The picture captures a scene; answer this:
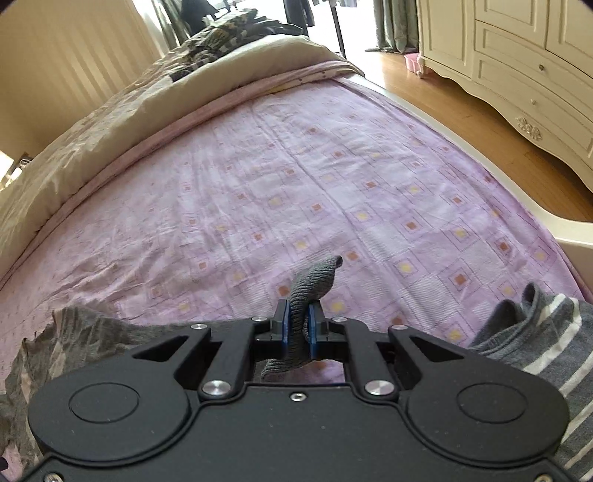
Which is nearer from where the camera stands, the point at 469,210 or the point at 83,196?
the point at 469,210

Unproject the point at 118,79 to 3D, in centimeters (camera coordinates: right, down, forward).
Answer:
(-133.1, -120.1, 143.0)

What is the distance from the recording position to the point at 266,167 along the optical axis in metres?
0.42

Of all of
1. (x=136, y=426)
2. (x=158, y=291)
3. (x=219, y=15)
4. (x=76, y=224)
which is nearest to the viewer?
(x=136, y=426)

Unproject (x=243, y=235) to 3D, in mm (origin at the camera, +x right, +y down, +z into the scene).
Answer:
(-72, -9, 347)

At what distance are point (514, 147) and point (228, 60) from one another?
135.8cm

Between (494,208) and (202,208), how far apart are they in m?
0.41

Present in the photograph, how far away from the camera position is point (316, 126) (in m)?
0.46

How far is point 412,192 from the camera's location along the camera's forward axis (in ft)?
1.08

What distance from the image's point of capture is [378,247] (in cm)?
29.2

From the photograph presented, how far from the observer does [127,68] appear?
54.73 inches

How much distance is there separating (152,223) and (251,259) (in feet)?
0.71

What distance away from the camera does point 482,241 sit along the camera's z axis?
265 millimetres

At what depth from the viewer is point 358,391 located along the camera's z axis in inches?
2.21

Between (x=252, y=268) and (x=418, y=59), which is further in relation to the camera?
(x=418, y=59)

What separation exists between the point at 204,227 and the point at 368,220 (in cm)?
22.2

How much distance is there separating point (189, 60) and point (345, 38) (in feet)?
6.76

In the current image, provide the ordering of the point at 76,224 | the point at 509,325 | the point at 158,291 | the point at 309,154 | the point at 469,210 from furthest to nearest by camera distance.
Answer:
the point at 76,224, the point at 309,154, the point at 158,291, the point at 469,210, the point at 509,325

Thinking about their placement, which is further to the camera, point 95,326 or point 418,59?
point 418,59

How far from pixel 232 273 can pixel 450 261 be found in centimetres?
24.6

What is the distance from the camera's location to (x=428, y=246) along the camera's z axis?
0.28 m

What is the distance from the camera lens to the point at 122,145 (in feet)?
1.81

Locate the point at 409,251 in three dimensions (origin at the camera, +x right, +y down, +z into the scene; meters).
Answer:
(0.116, 0.009, 0.281)
